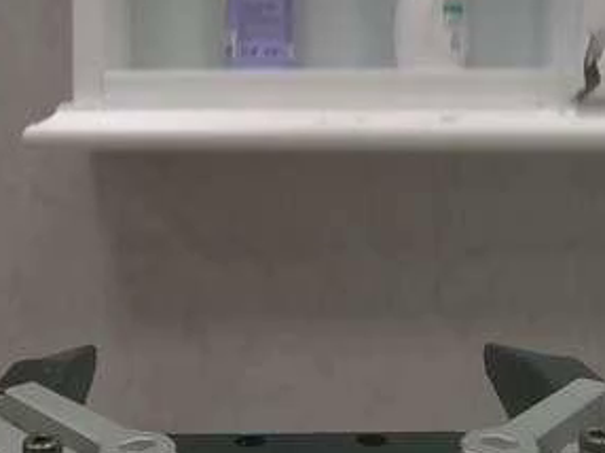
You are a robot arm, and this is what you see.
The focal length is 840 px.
Is it the case that the spot at 166,7 lies farther from the camera than the spot at 223,96? -> yes
I need to know which of the spot at 229,113 and the spot at 447,180 is farther from the camera. Tell me briefly. -> The spot at 447,180 is the farther one.
What distance is there between the spot at 223,96 and the spot at 233,335? Tell me briefly. -> I get 0.185 meters.
Pick the farther one: the spot at 529,49 or the spot at 218,100. Tell me briefly. -> The spot at 529,49, I'd say.
